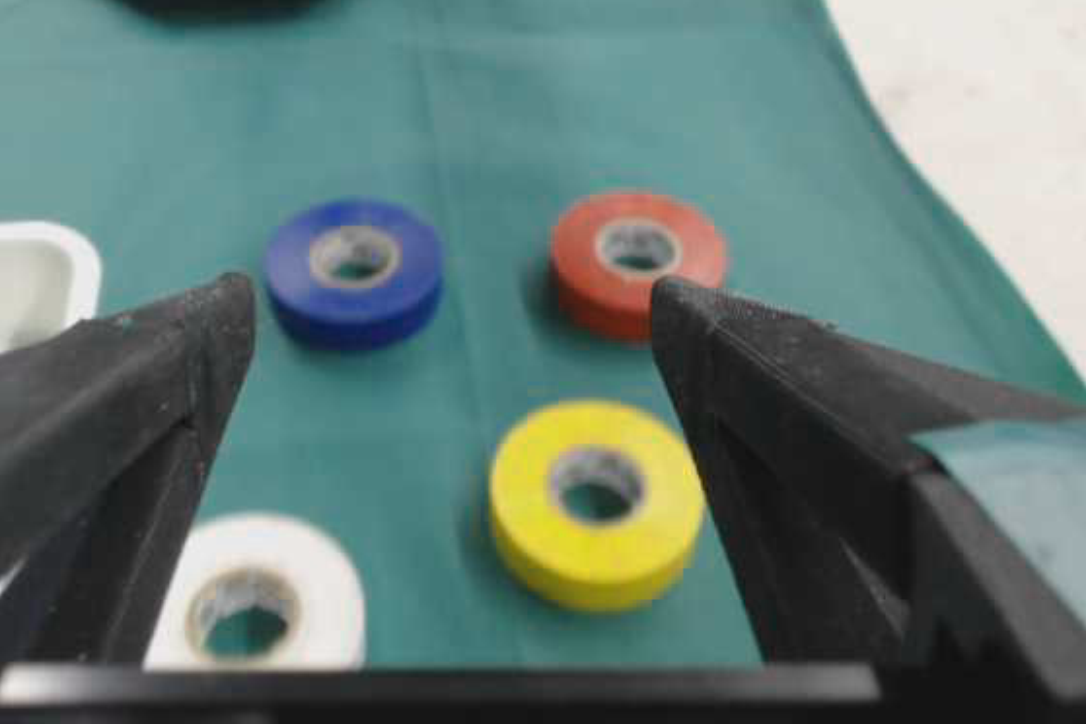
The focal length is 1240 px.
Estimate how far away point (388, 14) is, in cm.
68.8
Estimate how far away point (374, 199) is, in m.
0.570
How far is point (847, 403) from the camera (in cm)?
10.9
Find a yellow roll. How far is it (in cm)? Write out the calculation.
Position in the image: (524, 520)
Opposite edges: (597, 401), (597, 612)
Size in pixels = 612 - 401 = 211 px
True size ≈ 7.8 cm
Depth = focal length * true size / size in pixels = 1240 * 7.8 / 211 = 45.8 cm
